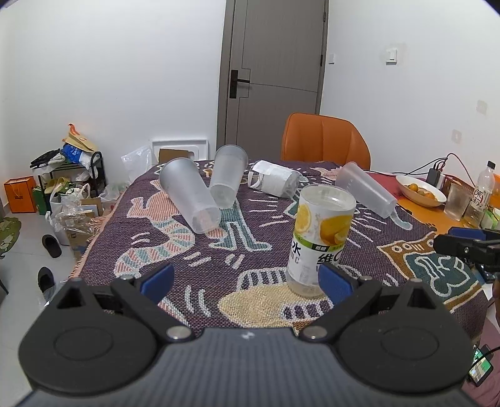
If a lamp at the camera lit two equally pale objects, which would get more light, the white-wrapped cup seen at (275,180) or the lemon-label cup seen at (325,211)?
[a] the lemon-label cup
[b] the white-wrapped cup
a

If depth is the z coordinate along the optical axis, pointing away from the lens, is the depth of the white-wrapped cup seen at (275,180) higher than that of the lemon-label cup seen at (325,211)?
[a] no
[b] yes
b

